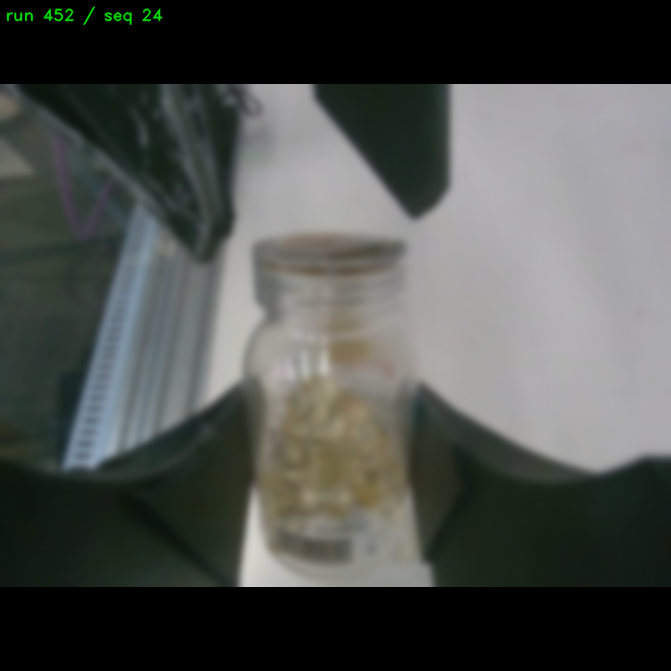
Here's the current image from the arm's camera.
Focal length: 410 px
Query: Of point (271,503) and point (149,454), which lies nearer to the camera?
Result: Point (149,454)
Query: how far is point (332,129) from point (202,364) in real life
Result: 347 mm
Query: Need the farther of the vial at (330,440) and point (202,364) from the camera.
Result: Point (202,364)
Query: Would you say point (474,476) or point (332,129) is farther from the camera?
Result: Point (332,129)
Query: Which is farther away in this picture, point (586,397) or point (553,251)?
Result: Point (553,251)
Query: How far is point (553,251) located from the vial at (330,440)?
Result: 402 mm
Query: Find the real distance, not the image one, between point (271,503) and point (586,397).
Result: 329 mm
